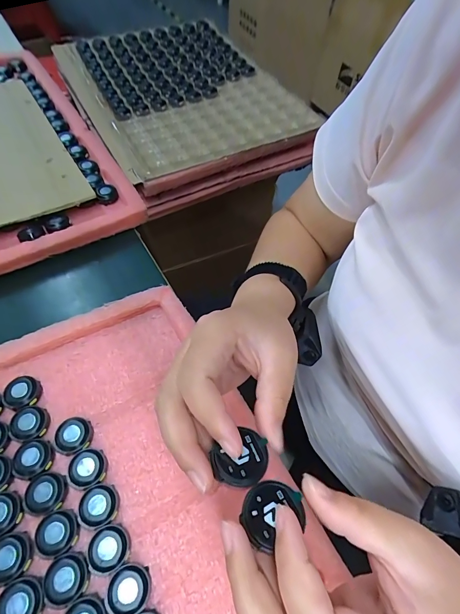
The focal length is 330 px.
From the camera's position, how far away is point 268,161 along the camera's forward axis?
634 mm

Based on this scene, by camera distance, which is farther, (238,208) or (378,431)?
(238,208)

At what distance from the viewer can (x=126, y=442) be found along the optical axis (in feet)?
0.98

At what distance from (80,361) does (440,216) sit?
0.33m

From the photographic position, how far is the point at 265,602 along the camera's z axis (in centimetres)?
13.2

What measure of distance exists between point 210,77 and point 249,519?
824mm

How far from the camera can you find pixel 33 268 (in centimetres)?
40.5

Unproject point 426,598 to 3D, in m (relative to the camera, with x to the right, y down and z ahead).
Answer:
(0.079, 0.117, 0.135)

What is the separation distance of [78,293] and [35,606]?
29.2cm

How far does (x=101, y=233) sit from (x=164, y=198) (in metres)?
0.18

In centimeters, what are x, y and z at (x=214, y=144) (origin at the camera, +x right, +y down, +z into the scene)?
(-2.6, -27.9, 57.7)

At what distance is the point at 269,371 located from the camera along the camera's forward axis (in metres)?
0.20

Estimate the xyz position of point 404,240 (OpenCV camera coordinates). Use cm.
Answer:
(12.3, -4.7, 23.6)

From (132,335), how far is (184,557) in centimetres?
20.0

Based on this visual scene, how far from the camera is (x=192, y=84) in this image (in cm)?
70.0

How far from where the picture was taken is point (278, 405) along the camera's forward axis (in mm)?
188

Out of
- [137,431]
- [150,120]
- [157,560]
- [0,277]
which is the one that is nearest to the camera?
[157,560]

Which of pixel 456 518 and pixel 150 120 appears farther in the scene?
pixel 150 120

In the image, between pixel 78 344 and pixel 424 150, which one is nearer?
pixel 424 150

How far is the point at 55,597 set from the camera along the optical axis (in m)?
0.23

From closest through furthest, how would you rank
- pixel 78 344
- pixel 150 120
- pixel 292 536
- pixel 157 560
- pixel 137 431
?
1. pixel 292 536
2. pixel 157 560
3. pixel 137 431
4. pixel 78 344
5. pixel 150 120

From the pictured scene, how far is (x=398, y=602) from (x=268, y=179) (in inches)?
26.17

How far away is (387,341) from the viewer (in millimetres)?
260
